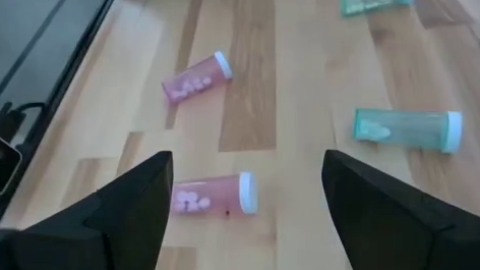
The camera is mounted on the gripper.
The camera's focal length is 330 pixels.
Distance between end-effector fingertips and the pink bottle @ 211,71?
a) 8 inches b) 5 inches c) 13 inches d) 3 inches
a
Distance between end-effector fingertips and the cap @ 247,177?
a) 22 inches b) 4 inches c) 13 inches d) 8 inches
b
